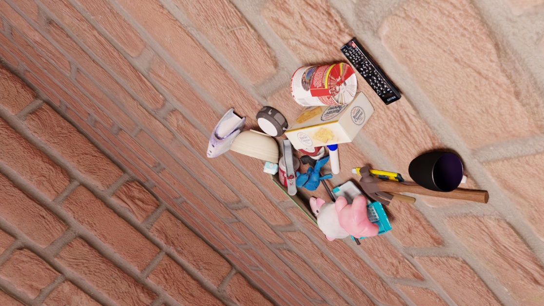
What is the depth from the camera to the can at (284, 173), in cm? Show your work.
Edge pixels: (283, 156), (283, 186)
Real span parallel to the image plane: about 9.2 cm
Apparent span = 186 - 156 = 30 px
Focal length: about 450 px
Distance from the camera = focal length * real span / apparent span = 450 * 9.2 / 30 = 138.0 cm
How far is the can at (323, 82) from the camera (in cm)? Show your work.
Edge pixels: (290, 88), (357, 82)
Real span parallel to the image plane: about 14.3 cm
Apparent span = sqrt((357 - 290)^2 + (88 - 82)^2) = 67 px
Distance from the camera = focal length * real span / apparent span = 450 * 14.3 / 67 = 96.0 cm
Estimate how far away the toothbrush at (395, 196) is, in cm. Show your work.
Edge pixels: (371, 194), (415, 202)
Real span parallel to the image plane: about 12.0 cm
Apparent span = sqrt((415 - 371)^2 + (202 - 194)^2) = 45 px
Distance from the camera = focal length * real span / apparent span = 450 * 12.0 / 45 = 120.0 cm
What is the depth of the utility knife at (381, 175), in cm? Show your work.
Edge pixels: (351, 169), (403, 178)
Real span parallel to the image plane: about 13.7 cm
Apparent span = sqrt((403 - 351)^2 + (178 - 169)^2) = 53 px
Distance from the camera = focal length * real span / apparent span = 450 * 13.7 / 53 = 116.3 cm
